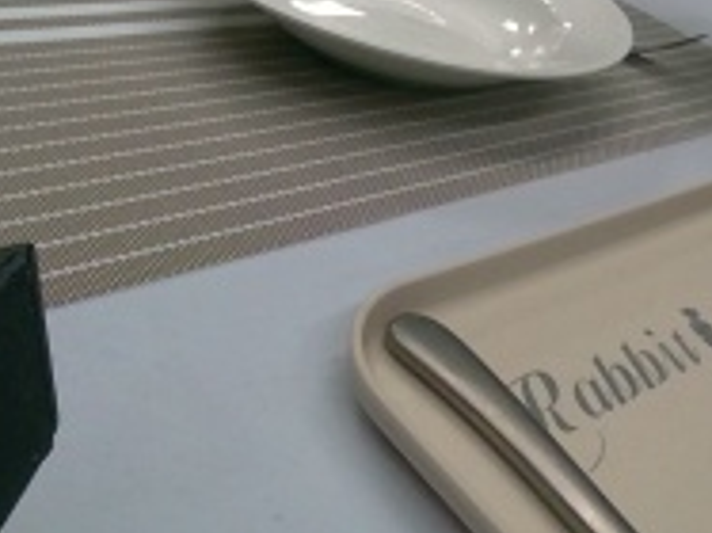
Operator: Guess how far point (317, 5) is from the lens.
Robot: Around 0.401 m
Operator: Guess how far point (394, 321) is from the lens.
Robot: Around 0.222 m
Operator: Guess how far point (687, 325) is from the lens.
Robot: Around 0.259 m
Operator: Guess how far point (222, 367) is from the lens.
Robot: Around 0.208 m
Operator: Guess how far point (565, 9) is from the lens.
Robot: Around 0.412 m
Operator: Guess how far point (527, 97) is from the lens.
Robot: Around 0.385 m
